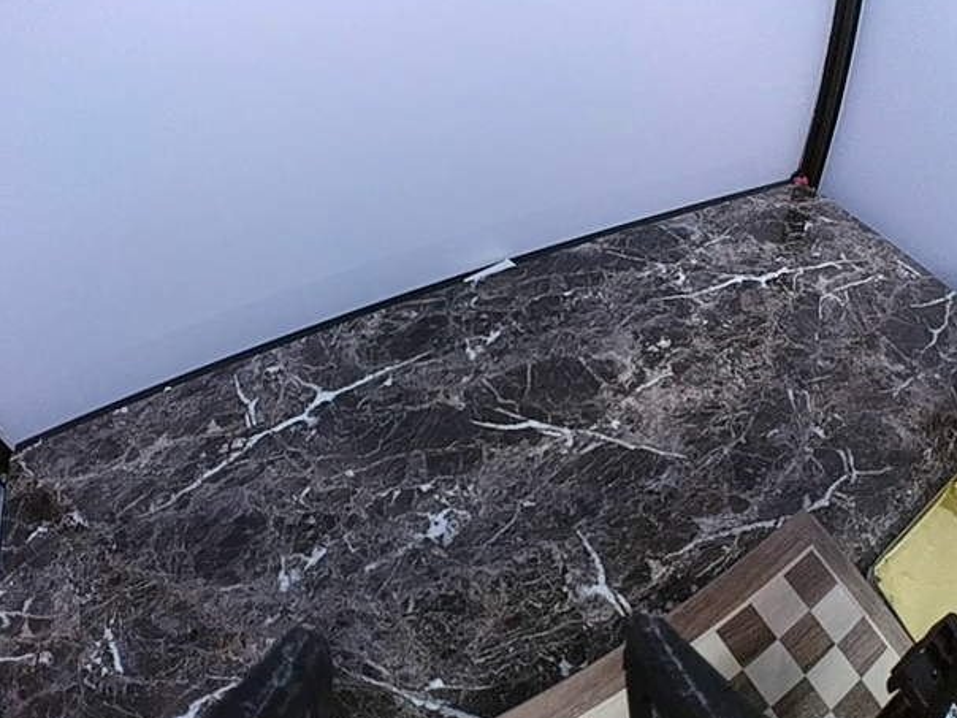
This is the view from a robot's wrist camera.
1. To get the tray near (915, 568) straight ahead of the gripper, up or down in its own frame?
The gripper should go down.
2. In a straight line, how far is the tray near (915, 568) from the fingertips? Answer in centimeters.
I'd put it at 40.6 centimetres.
